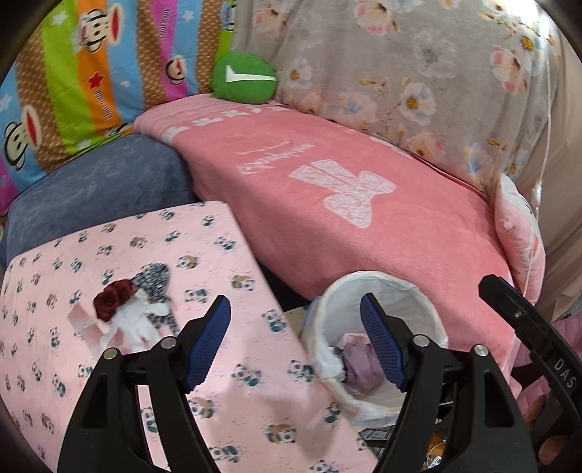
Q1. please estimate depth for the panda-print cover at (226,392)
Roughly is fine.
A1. 21 centimetres

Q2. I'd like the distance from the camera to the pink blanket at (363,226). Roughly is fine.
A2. 42 centimetres

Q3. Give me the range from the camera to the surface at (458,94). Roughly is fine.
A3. 53 centimetres

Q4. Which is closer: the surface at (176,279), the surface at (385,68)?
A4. the surface at (176,279)

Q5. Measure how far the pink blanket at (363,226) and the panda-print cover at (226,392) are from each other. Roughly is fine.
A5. 36 centimetres

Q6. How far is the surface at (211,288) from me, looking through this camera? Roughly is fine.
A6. 31 centimetres

